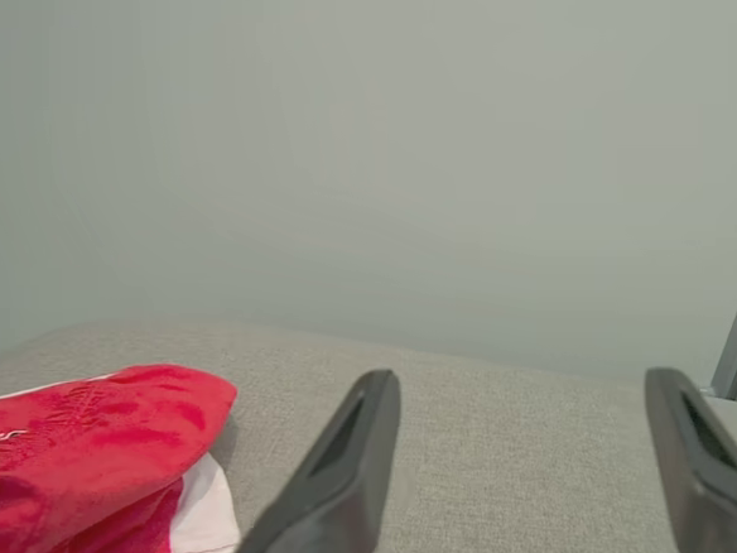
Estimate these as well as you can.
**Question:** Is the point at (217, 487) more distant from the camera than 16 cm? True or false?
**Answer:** true

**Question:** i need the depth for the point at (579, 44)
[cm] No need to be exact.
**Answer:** 63 cm

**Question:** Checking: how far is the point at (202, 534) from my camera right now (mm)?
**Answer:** 267 mm

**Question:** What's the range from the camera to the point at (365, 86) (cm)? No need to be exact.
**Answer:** 69 cm

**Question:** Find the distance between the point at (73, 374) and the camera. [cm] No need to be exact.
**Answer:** 42 cm

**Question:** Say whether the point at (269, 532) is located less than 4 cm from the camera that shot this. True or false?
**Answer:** false

